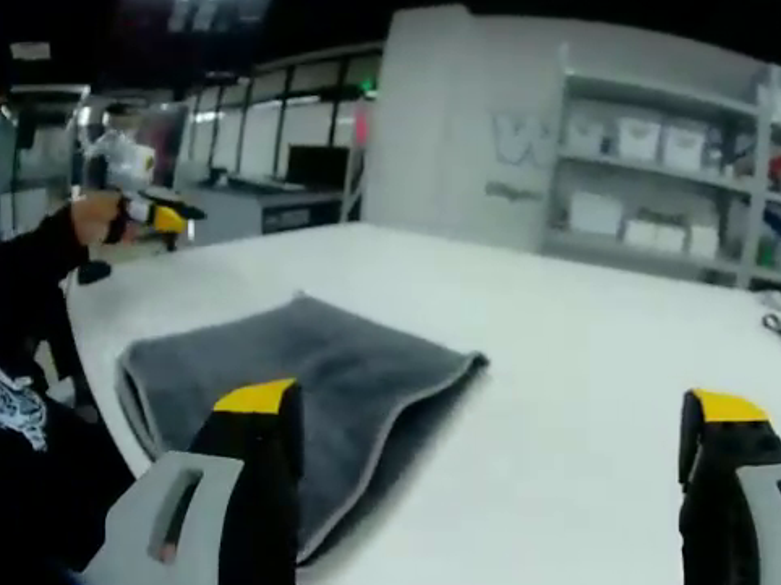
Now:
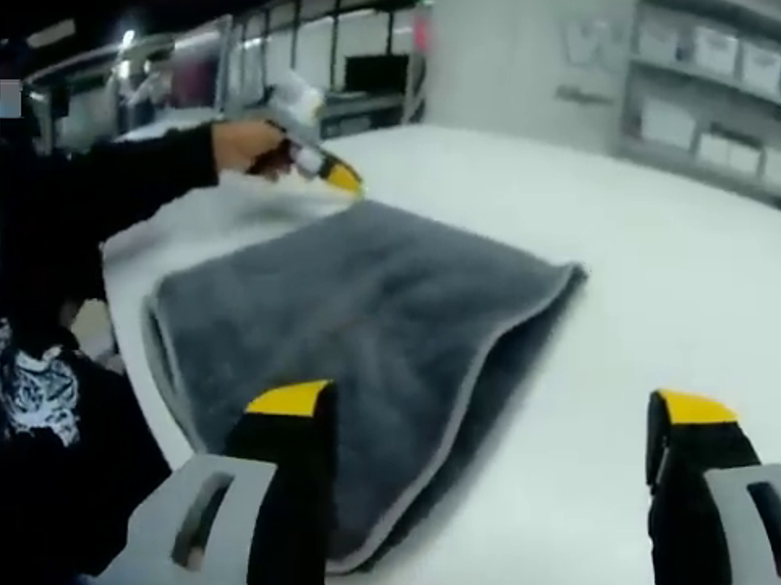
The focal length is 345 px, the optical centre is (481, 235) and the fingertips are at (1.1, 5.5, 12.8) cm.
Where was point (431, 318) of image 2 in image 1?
[355, 393]
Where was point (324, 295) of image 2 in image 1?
[272, 372]
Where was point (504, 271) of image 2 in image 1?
[415, 358]
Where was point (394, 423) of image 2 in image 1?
[325, 465]
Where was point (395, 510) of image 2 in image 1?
[326, 526]
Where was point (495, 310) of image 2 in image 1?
[404, 387]
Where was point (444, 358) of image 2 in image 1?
[364, 423]
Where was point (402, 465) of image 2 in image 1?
[330, 496]
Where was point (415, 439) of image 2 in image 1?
[340, 478]
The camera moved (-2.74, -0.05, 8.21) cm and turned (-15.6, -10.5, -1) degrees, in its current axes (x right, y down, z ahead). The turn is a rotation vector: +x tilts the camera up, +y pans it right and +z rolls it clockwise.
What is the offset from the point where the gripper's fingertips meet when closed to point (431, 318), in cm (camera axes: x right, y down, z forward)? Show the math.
In image 1: (355, 393)
Lens distortion: too large to triangulate
Depth ≈ 26.8 cm
Right of the camera ≈ -4.0 cm
Down from the camera ≈ 6.6 cm
Offset = (right, down, depth) − fingertips = (-4.0, 6.6, 26.8) − (1.1, 5.5, 12.8) = (-5.1, 1.1, 14.0) cm
Between the fingers? no
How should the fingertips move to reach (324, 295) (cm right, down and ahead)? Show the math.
In image 1: (272, 372)
Lens distortion: too large to triangulate
Depth ≈ 27.8 cm
Right of the camera ≈ -13.8 cm
Down from the camera ≈ 5.3 cm
Offset = (right, down, depth) − fingertips = (-13.8, 5.3, 27.8) − (1.1, 5.5, 12.8) = (-14.9, -0.2, 15.0) cm
Between the fingers? no
